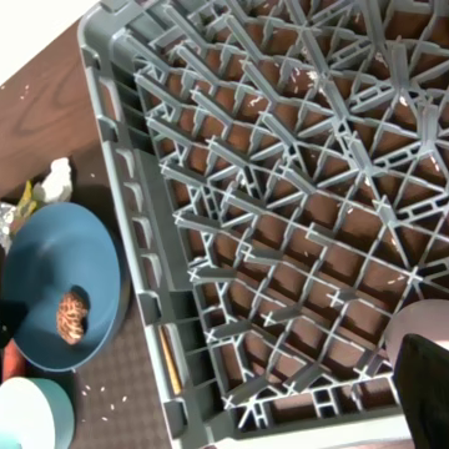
Does the grey rack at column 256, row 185 lie left or right of the jaws?
=> right
How much does the wrist need to advance for the fingertips to be even with the grey rack?
=> 32.2 cm
